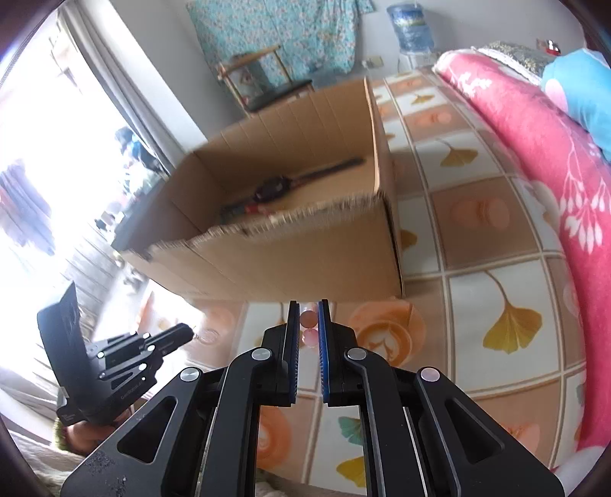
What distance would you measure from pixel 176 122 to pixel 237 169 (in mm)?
1462

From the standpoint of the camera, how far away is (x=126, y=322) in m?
1.300

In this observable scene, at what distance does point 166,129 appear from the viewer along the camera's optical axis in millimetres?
1322

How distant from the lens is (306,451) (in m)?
0.142

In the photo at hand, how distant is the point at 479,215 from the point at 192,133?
5.687 ft

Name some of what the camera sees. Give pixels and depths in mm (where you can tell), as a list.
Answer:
- dark watch [275, 189]: 331 mm
- pink floral quilt [535, 161]

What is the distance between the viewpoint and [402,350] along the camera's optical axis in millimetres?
165

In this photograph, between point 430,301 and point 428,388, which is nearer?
point 428,388

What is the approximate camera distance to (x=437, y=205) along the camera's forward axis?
22.3cm

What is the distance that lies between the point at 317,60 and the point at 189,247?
5.991ft

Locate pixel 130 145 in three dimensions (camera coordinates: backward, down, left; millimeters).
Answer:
(-1358, -860, 1485)

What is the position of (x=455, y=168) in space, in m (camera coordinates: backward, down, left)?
(-0.233, -0.099, -0.171)

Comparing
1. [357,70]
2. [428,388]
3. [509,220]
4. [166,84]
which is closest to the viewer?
[428,388]

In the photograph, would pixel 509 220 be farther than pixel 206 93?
No

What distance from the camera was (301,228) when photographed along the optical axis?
0.120 meters

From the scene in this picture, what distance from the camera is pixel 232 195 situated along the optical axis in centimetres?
40.2

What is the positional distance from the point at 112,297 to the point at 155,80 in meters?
1.909

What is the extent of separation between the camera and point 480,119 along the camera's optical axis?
0.255 meters
